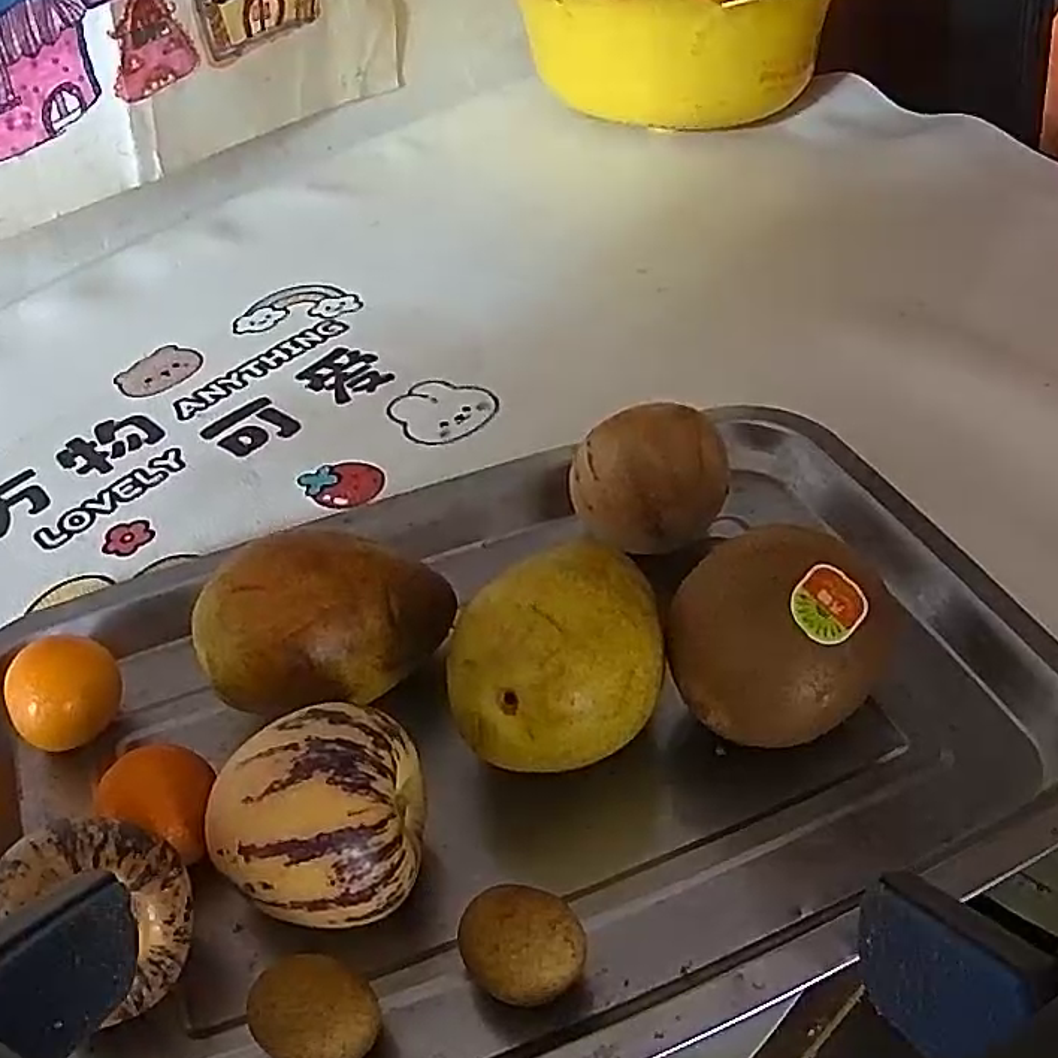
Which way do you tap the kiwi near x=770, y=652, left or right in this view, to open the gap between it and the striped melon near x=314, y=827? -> Right.
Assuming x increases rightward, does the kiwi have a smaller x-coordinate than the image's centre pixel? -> No.
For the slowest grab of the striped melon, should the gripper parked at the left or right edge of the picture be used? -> Right.
